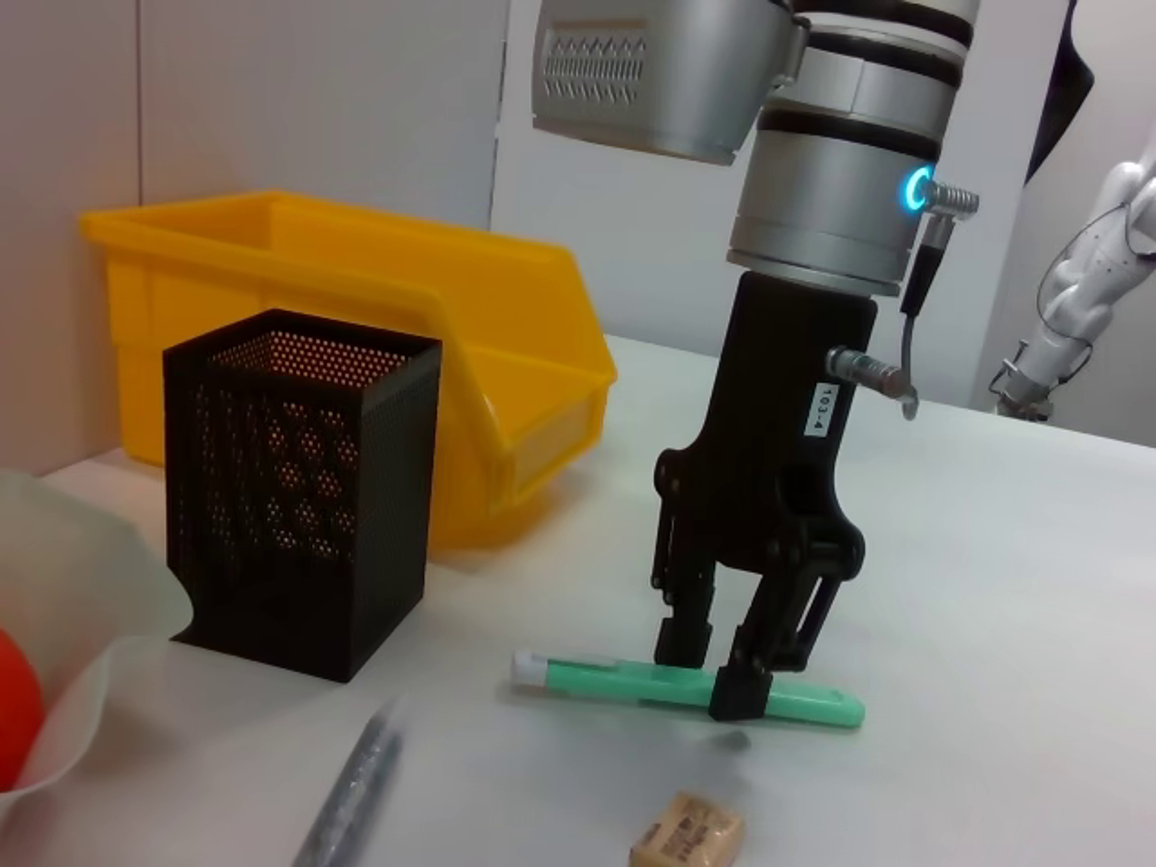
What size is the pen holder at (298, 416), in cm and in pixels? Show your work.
True size ≈ 13.2 cm
Opposite edges: (279, 666), (305, 316)
Apparent size = √((305 − 279)² + (666 − 316)²) = 351 px
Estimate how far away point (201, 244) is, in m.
0.476
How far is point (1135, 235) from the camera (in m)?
1.766
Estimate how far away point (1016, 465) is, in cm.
69.9
